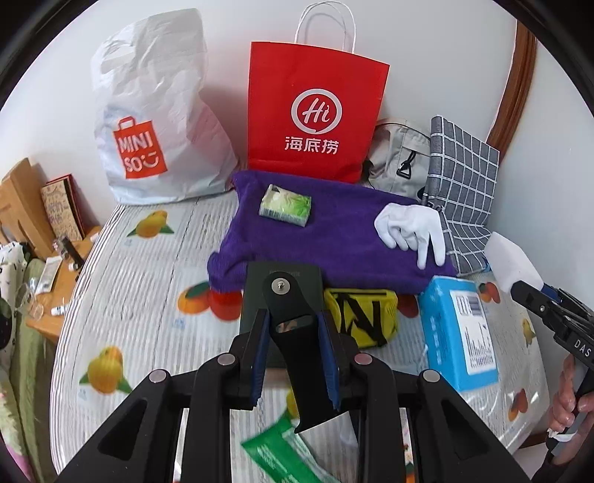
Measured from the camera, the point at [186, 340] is 22.7 cm away.
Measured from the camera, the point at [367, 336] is 24.8 cm away.
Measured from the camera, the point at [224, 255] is 25.1 cm away.
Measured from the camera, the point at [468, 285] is 25.3 cm away.
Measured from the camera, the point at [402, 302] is 29.6 cm away.
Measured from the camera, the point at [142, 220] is 32.8 cm away.
